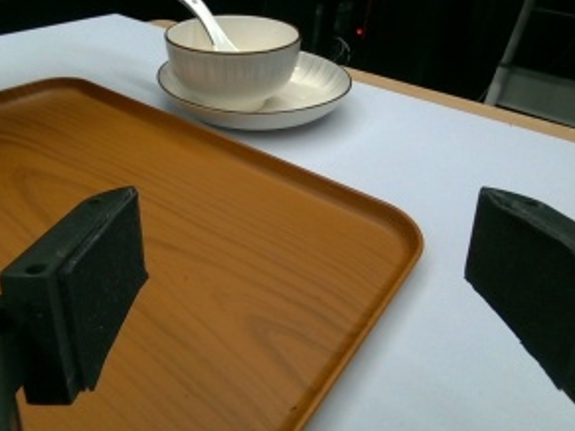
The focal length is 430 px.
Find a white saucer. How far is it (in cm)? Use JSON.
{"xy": [317, 89], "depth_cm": 42.3}
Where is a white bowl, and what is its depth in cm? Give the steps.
Pixel: (232, 80)
Opposite edges: (170, 63), (295, 63)
Size in pixels = 295 − 170 = 125 px
Actual size ≈ 10.1 cm
Depth = focal length × actual size / size in pixels = 430 × 10.1 / 125 = 34.7 cm
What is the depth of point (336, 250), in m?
0.246
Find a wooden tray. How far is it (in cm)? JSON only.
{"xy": [281, 256], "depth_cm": 24.0}
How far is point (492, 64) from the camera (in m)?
1.558
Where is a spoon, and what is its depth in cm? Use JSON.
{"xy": [194, 4], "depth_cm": 39.8}
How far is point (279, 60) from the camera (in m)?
0.335
